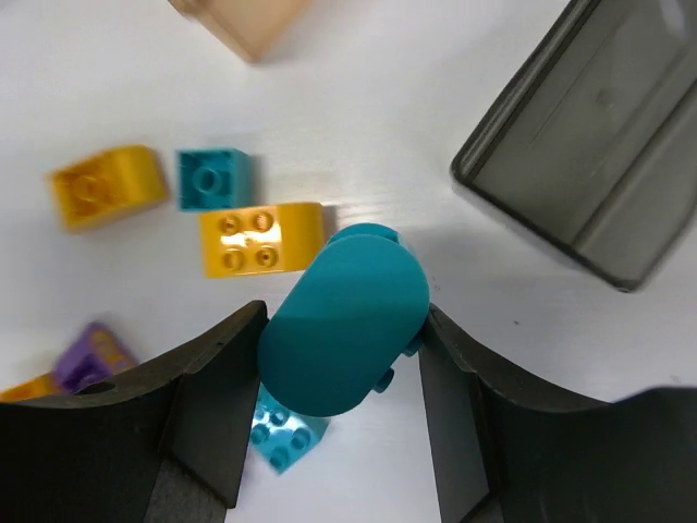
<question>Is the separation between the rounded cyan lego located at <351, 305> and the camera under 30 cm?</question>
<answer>Yes.</answer>
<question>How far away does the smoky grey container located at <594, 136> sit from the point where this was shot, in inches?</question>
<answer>8.1 in from the camera.</answer>
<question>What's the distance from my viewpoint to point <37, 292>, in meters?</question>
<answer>I'd say 0.257 m.</answer>
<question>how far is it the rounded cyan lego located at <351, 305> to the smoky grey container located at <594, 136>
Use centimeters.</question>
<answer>About 15.6 cm, straight-line.</answer>
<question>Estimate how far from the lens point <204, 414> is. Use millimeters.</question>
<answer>It's about 89 mm away.</answer>
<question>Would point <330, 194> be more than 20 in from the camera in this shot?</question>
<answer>No.</answer>
